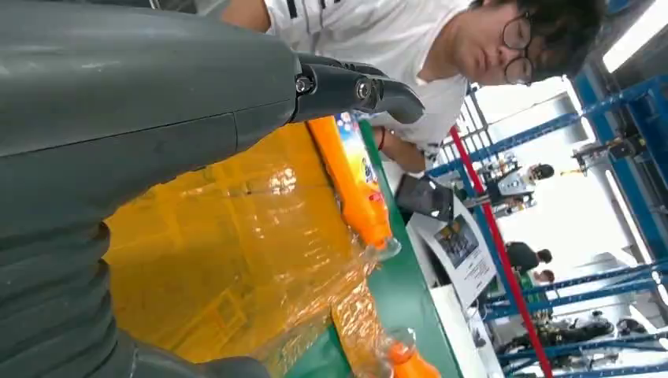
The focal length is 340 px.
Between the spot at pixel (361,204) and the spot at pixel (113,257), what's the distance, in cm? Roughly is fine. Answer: The distance of the spot at pixel (361,204) from the spot at pixel (113,257) is about 36 cm.
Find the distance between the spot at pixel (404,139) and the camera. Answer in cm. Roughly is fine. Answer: The distance from the camera to the spot at pixel (404,139) is 97 cm.
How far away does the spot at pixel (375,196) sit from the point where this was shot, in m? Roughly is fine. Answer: Relative to the camera, the spot at pixel (375,196) sits at a depth of 0.54 m.
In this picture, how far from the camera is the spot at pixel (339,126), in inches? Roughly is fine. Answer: The spot at pixel (339,126) has a depth from the camera of 21 in.
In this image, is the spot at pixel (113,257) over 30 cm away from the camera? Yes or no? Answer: No
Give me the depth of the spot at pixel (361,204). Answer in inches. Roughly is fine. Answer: From where the picture was taken, the spot at pixel (361,204) is about 21 in away.
